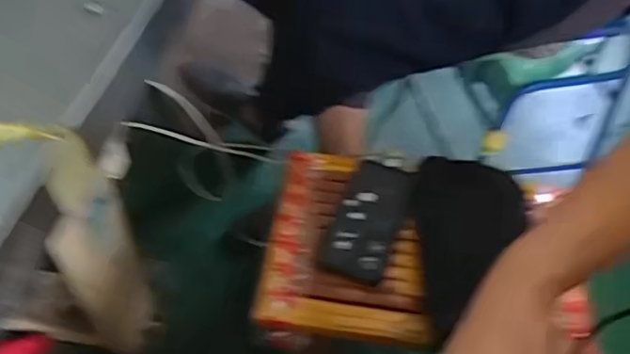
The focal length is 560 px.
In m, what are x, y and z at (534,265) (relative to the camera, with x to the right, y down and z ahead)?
(0.151, 0.061, 0.385)

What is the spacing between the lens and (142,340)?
1.042m

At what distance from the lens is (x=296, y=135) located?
4.864 feet

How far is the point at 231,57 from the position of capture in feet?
5.389

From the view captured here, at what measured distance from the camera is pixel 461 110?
1.429 m

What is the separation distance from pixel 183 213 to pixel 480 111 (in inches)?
31.10

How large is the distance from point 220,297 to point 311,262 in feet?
2.313

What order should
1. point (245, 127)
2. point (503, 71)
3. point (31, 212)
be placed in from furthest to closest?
point (245, 127), point (503, 71), point (31, 212)

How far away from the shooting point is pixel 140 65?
4.023 feet

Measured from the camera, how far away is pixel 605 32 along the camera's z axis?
3.242 feet

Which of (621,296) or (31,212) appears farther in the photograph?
(621,296)

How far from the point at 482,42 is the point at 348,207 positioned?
0.376 meters

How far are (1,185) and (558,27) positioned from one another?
812 millimetres

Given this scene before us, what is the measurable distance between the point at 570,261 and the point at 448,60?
0.574 metres

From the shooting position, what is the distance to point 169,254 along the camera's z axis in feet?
3.985

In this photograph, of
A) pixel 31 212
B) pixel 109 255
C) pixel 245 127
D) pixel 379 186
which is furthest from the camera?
pixel 245 127

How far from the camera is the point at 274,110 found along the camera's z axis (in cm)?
131.1

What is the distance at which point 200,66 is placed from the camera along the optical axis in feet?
4.315

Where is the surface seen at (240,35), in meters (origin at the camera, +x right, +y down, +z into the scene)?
(-0.208, -0.395, 1.561)

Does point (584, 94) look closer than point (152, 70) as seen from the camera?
No

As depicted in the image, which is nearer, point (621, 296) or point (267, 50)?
point (621, 296)

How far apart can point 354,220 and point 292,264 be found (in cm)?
8.8

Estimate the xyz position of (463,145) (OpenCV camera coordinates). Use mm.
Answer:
(411, -87, 1554)
